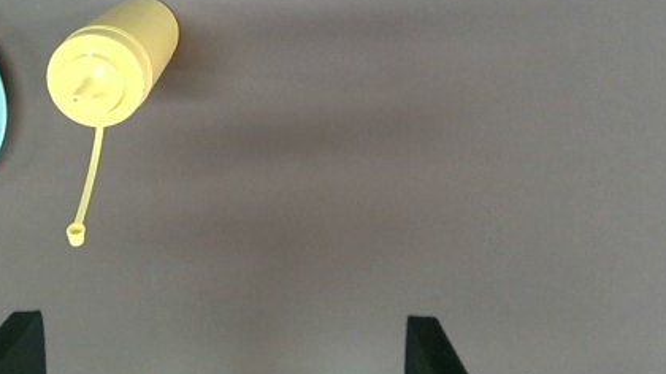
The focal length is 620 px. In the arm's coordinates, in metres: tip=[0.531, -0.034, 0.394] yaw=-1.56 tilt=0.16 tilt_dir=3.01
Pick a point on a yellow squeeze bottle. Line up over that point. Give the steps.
Yellow squeeze bottle: at (107, 67)
Where the gripper would land: (264, 50)
Offset right in the picture ≈ -0.093 m
Offset up in the picture ≈ 0.023 m (measured parallel to the ground, though from here the point appears below the landing spot)
Picture right, in the arm's axes = (cos(yaw), sin(yaw)) = (cos(-1.56), sin(-1.56)) = (0.011, -1.000)
Picture up, in the arm's axes = (-sin(yaw), cos(yaw)) = (1.000, 0.011)
Move = offset right × picture right + offset up × picture up = -0.093 × (0.011, -1.000) + 0.023 × (1.000, 0.011) = (0.022, 0.093) m
New position = tip + move = (0.531, -0.034) + (0.022, 0.093) = (0.553, 0.059) m
Distance to move = √(0.022² + 0.093²) = 0.096 m
Lined up already (within 0.02 m)? 0.096 ≥ 0.02, so no
